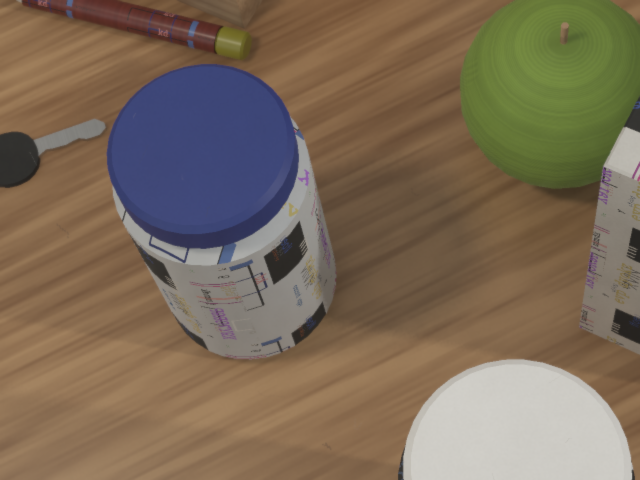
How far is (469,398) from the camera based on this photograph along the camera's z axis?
0.381 metres

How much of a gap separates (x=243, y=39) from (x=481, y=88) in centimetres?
11.1

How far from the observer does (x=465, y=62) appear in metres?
0.536

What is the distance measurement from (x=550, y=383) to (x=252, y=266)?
0.120 metres

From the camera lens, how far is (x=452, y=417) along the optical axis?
37.9 centimetres

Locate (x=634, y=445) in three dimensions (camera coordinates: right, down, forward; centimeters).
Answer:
(10.8, 7.1, 51.8)

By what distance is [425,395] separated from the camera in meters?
0.533

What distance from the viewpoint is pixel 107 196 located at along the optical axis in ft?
1.896

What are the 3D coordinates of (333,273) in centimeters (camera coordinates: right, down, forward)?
(0.5, 1.2, 53.9)

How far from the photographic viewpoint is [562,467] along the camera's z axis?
0.371 metres

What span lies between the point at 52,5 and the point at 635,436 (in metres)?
0.283

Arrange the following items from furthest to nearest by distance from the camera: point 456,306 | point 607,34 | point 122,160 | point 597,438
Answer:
1. point 456,306
2. point 607,34
3. point 122,160
4. point 597,438

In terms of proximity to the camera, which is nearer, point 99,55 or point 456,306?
point 456,306

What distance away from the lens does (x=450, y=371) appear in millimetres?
536

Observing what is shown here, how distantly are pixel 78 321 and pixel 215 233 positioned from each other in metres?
0.132

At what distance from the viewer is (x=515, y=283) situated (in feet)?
1.793

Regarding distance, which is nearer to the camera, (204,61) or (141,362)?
(141,362)
